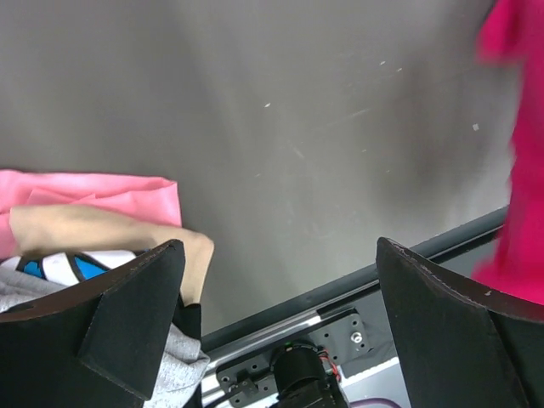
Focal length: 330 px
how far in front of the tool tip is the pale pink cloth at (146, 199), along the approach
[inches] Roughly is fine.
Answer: 5in
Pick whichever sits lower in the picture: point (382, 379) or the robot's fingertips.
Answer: point (382, 379)
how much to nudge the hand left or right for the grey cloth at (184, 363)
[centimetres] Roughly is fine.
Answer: 8cm to the left
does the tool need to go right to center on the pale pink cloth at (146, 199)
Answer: no
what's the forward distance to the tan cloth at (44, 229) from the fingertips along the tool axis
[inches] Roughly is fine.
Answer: 3in
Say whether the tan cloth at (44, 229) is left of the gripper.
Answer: yes
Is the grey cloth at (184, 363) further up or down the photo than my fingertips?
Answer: down
